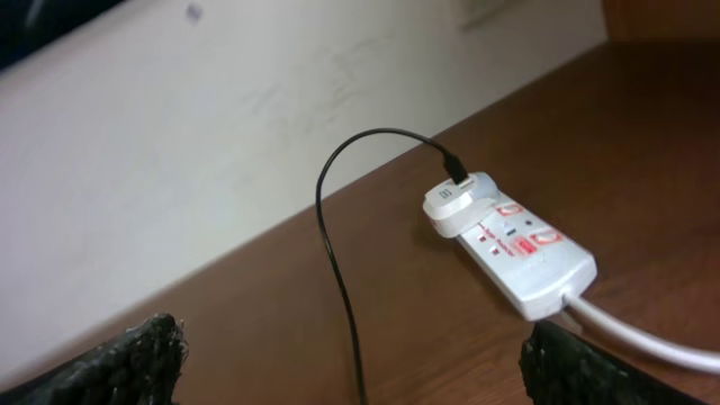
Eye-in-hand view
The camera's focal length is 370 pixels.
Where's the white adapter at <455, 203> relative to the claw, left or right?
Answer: Right!
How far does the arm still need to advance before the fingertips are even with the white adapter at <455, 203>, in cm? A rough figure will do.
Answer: Looks like 24 cm.
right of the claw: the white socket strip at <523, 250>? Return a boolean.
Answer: true
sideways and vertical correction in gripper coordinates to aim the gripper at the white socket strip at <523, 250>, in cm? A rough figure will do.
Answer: You'd move 13 cm right and 9 cm down.
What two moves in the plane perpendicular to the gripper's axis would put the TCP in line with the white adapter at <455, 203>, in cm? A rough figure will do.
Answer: The gripper should go 9 cm right and 7 cm down.
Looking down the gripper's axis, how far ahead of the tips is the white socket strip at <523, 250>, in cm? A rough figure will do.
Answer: Estimated 18 cm.
